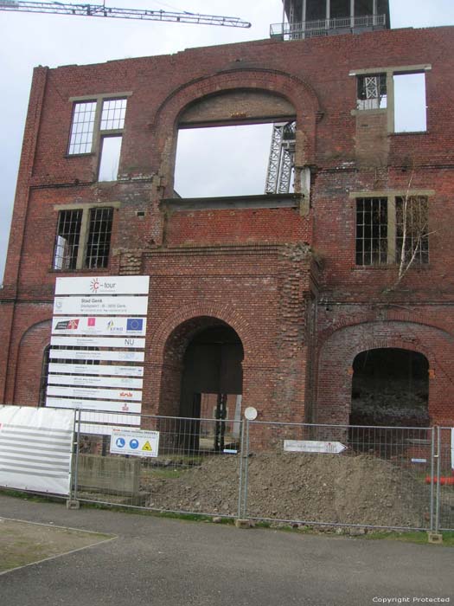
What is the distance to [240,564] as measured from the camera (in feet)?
22.6

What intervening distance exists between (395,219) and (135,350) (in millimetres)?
8566

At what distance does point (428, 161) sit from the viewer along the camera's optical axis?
17266 mm

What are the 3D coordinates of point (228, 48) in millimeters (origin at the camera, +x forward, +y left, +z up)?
(19688, -59, 8748)

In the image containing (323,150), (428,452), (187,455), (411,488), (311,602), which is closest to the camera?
(311,602)

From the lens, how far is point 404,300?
1641 cm

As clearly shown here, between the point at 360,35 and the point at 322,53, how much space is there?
51.8 inches

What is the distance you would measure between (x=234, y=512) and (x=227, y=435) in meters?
17.4

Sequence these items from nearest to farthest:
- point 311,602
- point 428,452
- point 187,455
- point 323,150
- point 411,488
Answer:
point 311,602 < point 411,488 < point 187,455 < point 428,452 < point 323,150

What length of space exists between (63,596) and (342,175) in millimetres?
14941

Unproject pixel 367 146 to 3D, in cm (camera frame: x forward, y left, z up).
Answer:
(1783, -436, 486)

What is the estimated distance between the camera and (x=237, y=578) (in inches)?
250

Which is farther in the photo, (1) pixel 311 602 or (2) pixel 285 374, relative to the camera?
(2) pixel 285 374

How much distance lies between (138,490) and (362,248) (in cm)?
1044

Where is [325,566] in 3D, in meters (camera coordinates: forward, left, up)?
(7.02, -1.21, -3.22)

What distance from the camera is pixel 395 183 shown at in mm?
17375

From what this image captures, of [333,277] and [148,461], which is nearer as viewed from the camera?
[148,461]

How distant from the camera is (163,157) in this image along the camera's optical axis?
1952cm

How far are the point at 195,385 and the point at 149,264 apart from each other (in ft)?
13.7

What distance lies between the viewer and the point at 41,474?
10.1 metres

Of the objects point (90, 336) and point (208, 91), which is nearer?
point (90, 336)

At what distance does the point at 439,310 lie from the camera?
1619 cm

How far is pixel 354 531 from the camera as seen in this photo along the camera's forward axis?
8.94 metres
